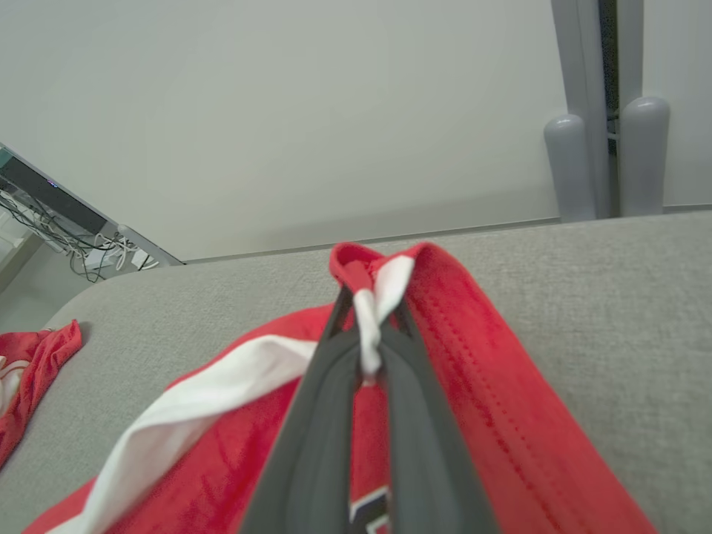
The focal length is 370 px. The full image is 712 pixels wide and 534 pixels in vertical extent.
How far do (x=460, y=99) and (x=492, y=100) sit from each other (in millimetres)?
31

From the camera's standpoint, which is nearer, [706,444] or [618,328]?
[706,444]

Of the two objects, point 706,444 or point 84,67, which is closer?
point 706,444

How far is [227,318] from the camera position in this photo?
0.258 m

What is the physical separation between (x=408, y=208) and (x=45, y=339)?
0.445 m

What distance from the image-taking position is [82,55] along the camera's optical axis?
1.558 ft

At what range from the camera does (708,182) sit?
0.333 meters

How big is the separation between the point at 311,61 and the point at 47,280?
2149mm

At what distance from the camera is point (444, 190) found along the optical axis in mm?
464

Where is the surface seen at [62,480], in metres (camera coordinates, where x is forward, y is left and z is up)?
(0.229, 0.184, -0.134)

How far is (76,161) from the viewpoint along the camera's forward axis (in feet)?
2.306

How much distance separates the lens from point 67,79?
52.2cm

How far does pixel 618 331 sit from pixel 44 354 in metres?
0.449

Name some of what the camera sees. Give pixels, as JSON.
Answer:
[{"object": "garment", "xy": [495, 415]}]

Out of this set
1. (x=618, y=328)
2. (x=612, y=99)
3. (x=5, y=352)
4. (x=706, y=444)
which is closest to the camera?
(x=706, y=444)

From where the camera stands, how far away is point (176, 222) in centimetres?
80.4

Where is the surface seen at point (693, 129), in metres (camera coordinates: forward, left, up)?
(0.299, -0.303, 0.124)

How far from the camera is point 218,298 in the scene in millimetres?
284
